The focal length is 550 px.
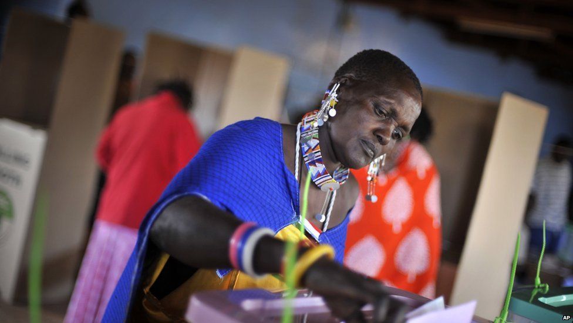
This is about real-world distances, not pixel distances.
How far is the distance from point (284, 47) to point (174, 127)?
4.43m

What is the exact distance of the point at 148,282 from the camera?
3.61 feet

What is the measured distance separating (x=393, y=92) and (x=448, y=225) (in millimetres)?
3183

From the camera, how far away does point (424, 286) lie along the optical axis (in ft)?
9.44

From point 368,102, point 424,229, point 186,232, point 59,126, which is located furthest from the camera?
point 59,126

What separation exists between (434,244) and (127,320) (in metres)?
2.09

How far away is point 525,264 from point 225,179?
18.2 feet

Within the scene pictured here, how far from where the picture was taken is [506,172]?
3.42 metres

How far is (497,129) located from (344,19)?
4548 mm

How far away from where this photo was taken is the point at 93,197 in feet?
15.7

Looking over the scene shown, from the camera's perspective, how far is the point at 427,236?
9.46ft

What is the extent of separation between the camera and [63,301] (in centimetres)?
398

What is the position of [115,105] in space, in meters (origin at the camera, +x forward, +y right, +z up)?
(5.07, -1.57, 0.52)

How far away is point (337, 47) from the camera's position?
762cm

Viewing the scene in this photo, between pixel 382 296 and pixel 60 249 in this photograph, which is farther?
pixel 60 249

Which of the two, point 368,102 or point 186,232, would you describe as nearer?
point 186,232

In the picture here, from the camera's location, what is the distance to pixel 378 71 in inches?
48.0

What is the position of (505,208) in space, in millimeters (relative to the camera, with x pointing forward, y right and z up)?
(3465, 1378, -295)

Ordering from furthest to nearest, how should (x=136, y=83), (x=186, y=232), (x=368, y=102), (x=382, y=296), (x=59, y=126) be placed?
(x=136, y=83), (x=59, y=126), (x=368, y=102), (x=186, y=232), (x=382, y=296)

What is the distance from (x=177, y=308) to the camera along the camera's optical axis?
1.14 m

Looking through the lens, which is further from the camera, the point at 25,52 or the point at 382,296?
the point at 25,52

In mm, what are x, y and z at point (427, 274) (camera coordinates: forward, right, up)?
(2861, 733, -585)

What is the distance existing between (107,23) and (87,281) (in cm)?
453
